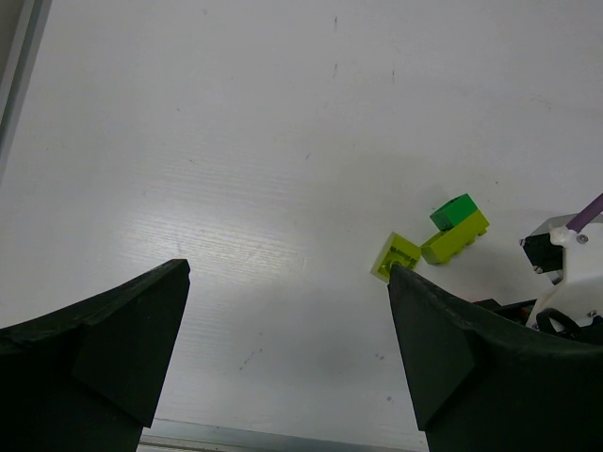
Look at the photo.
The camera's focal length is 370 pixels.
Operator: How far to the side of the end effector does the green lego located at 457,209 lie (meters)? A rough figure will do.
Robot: Probably 0.15 m to the right.
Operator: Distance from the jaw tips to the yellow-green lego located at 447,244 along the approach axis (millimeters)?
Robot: The yellow-green lego located at 447,244: 130 mm.
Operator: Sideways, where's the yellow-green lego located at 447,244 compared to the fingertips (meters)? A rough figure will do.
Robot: That's 0.14 m to the right.
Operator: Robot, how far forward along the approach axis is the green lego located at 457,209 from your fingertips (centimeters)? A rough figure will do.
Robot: 16 cm or so.
